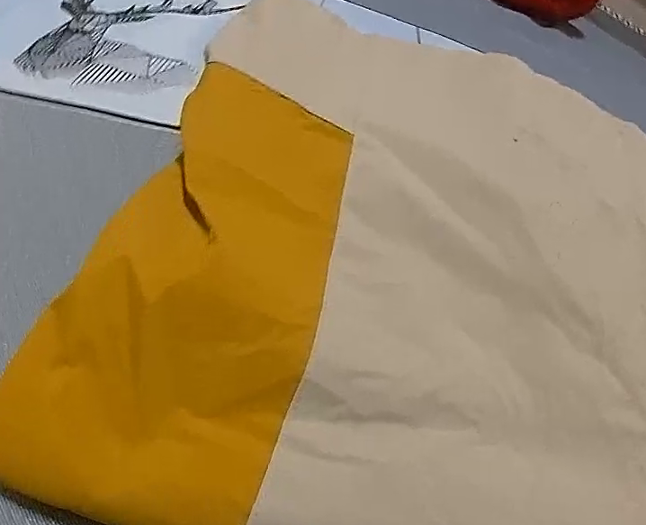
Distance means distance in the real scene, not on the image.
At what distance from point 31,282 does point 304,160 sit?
0.12 metres

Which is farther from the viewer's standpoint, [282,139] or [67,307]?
[282,139]

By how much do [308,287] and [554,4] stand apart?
761 millimetres

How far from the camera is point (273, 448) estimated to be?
0.479ft

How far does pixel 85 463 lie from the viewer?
132 millimetres

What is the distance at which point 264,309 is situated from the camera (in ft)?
0.54

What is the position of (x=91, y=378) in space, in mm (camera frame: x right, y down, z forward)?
(-66, 31, 145)

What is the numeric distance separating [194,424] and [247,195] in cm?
8.7

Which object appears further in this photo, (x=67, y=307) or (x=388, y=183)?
(x=388, y=183)

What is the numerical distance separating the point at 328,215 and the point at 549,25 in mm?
738

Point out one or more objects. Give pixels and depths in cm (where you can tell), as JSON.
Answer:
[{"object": "large cream garment", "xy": [534, 337]}, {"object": "deer-print sheet", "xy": [84, 32], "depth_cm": 35.4}]

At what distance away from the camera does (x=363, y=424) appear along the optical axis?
15.7cm

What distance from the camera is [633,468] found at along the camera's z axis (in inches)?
6.63

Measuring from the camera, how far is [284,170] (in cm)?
21.3

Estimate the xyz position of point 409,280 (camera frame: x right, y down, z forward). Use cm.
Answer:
(3.1, 0.6, 19.4)

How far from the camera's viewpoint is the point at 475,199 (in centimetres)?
23.7

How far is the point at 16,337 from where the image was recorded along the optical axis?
0.593 ft

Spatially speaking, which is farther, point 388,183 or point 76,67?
point 76,67
